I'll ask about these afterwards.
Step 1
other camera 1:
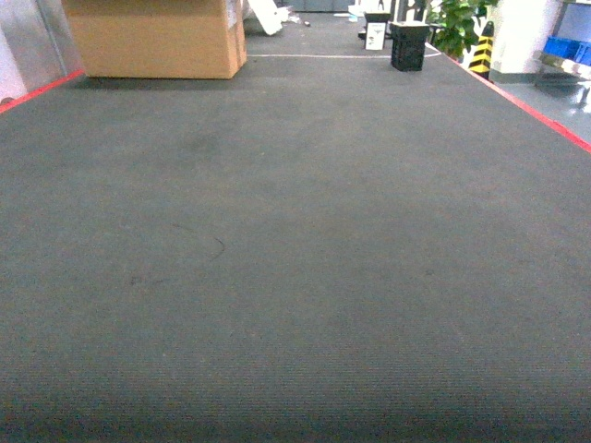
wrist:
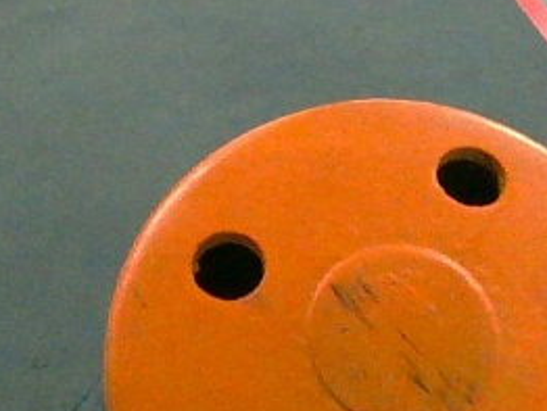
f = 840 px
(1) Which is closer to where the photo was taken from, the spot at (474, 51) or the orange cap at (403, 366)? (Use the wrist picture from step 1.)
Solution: The orange cap at (403, 366).
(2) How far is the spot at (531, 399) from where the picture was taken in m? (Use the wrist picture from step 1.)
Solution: Approx. 0.066 m.
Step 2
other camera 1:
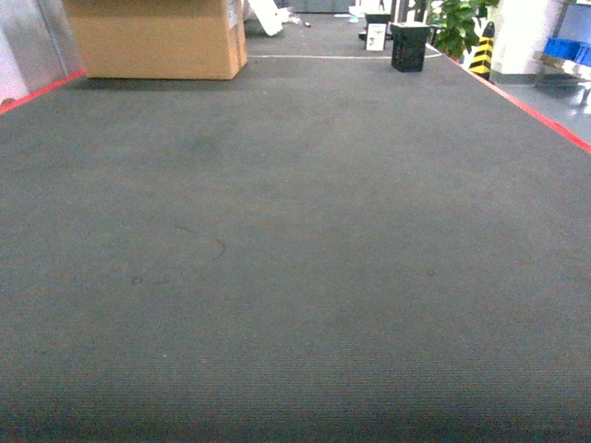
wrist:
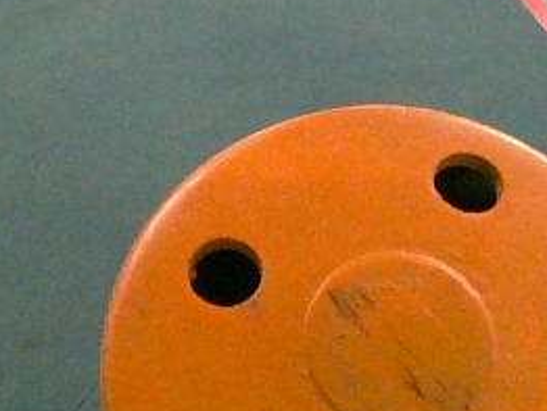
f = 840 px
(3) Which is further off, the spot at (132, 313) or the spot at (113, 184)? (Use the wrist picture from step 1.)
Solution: The spot at (113, 184).
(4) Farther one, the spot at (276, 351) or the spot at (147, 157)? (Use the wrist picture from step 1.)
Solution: The spot at (147, 157).
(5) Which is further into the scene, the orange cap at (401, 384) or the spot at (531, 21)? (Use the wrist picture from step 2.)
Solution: The spot at (531, 21).
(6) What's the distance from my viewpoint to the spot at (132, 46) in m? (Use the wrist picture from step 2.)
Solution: Approx. 0.767 m.
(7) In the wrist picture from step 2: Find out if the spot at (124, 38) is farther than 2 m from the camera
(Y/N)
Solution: N.
